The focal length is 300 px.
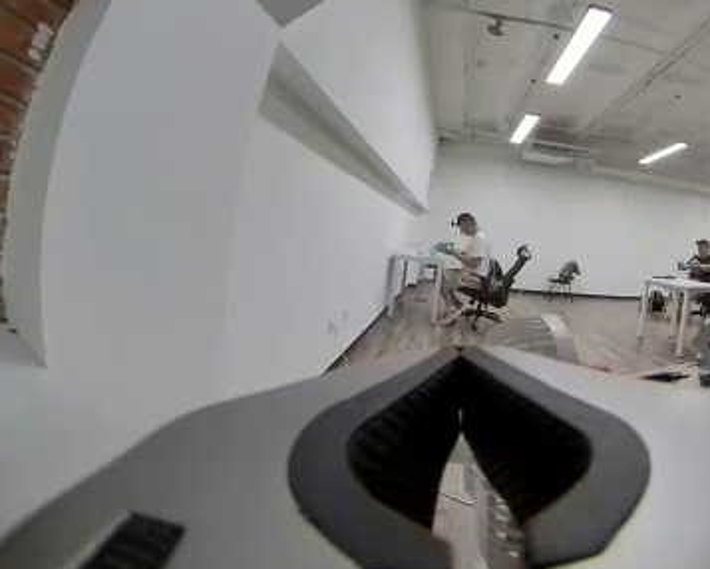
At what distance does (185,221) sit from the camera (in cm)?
57.6

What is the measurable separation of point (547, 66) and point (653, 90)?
4.948 ft

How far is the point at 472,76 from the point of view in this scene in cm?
300.3

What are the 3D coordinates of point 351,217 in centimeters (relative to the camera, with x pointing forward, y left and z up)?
(202.2, 3.7, 43.9)

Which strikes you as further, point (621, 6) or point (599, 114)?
point (599, 114)

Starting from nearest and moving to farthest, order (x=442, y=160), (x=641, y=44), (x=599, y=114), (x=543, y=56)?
(x=641, y=44) < (x=543, y=56) < (x=599, y=114) < (x=442, y=160)

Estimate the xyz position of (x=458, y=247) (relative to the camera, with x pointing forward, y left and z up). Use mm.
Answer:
(3435, -1215, 410)

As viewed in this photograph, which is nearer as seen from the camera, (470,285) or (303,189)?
(303,189)

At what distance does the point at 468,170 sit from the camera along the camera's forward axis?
448.9cm

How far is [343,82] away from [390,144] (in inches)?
38.71

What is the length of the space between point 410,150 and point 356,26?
180.5 centimetres

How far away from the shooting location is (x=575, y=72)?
2.234 m

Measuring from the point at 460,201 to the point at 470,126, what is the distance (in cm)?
132.4

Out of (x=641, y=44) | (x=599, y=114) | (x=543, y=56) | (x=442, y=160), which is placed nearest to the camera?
(x=641, y=44)

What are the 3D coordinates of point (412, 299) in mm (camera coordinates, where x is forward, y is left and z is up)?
(4282, -795, -226)

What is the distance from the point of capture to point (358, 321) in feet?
8.439

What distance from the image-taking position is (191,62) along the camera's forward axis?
1.478 feet

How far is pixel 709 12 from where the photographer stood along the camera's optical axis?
0.611 meters

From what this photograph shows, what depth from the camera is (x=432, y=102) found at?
3.631 metres

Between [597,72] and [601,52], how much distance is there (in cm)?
41.4

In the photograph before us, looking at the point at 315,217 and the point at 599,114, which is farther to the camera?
the point at 599,114

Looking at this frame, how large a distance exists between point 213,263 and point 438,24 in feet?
9.931

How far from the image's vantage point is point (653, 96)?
2015 mm
